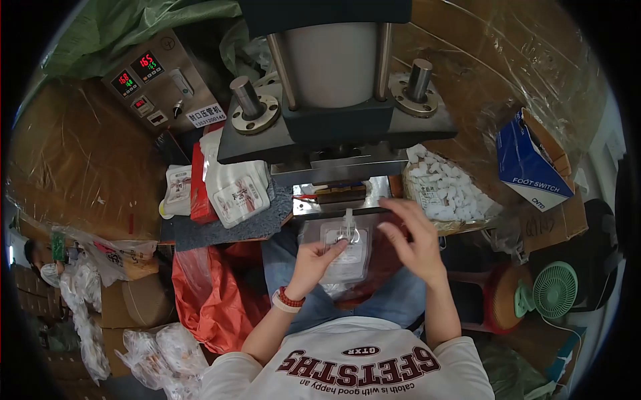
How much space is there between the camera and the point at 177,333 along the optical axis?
58.9cm

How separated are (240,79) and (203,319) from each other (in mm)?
627

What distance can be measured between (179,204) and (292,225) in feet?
1.25

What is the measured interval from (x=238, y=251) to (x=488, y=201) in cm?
78.1

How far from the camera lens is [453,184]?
39.2cm

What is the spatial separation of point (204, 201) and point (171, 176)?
17.6 cm

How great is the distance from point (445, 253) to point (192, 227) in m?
1.21

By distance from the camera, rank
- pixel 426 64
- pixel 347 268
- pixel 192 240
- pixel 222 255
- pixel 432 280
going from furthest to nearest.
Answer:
pixel 222 255 → pixel 192 240 → pixel 347 268 → pixel 432 280 → pixel 426 64

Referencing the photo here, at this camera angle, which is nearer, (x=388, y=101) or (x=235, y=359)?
(x=388, y=101)

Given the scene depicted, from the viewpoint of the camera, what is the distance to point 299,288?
0.33 m

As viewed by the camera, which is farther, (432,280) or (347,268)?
(347,268)

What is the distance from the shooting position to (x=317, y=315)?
51.0 centimetres

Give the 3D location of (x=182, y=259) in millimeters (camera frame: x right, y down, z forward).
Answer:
(-519, 202, 640)

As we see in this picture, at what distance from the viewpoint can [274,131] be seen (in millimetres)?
191

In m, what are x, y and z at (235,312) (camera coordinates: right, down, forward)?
(-0.264, 0.338, 0.555)

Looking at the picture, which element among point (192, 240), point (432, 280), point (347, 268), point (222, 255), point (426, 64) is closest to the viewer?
point (426, 64)

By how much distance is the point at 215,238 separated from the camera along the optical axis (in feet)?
1.49

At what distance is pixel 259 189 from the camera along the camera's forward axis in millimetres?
455

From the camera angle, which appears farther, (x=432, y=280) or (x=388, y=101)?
(x=432, y=280)

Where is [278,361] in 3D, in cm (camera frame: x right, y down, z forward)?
(-6.4, 25.2, 26.0)

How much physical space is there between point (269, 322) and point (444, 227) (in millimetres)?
388

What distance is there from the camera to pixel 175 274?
63.1 centimetres

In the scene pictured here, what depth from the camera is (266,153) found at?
18.8cm
